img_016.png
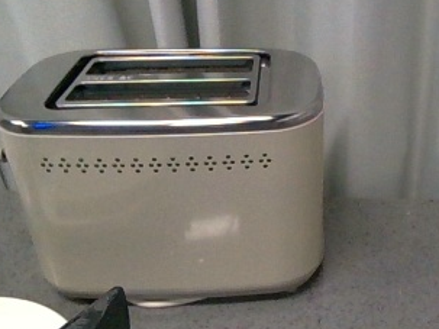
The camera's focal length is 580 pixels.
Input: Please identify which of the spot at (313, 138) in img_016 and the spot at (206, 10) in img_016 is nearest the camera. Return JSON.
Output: {"estimate": "spot at (313, 138) in img_016"}
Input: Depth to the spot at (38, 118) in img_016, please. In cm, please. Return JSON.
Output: {"estimate_cm": 43.3}
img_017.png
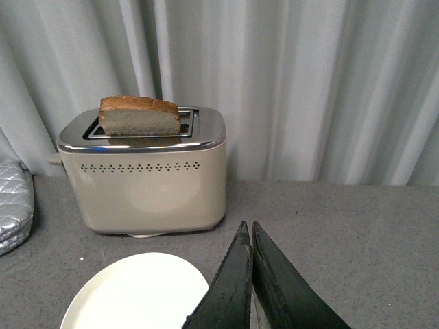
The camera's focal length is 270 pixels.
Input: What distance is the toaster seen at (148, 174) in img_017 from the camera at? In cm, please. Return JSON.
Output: {"estimate_cm": 39.4}
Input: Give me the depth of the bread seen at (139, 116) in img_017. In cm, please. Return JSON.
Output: {"estimate_cm": 34.3}
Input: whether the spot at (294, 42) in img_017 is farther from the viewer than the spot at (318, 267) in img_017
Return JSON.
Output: {"estimate": true}
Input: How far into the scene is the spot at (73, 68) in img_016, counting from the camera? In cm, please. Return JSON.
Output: {"estimate_cm": 51.0}
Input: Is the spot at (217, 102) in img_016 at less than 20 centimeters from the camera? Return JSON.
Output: {"estimate": false}
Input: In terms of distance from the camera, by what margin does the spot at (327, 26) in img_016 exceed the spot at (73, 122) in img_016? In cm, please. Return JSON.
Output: {"estimate_cm": 16.2}
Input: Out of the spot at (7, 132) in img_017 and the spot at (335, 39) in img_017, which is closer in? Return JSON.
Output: {"estimate": "spot at (335, 39) in img_017"}
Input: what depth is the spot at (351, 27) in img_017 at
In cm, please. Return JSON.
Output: {"estimate_cm": 47.7}
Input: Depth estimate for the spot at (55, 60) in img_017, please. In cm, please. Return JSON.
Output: {"estimate_cm": 51.1}
